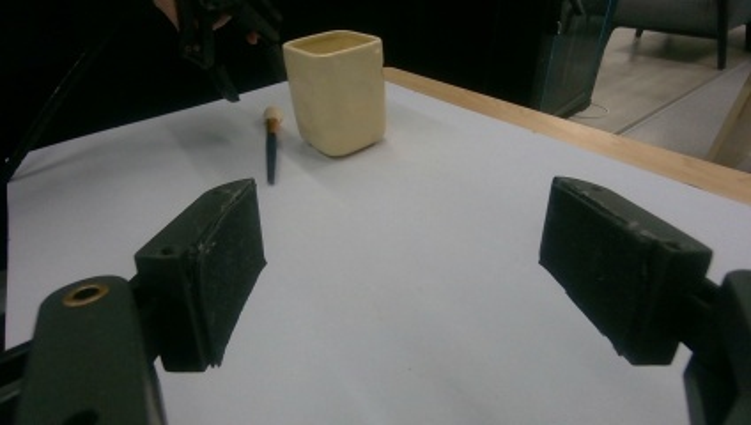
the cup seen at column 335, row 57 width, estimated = 0.097 metres
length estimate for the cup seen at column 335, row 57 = 0.137 metres
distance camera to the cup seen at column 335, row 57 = 0.353 metres
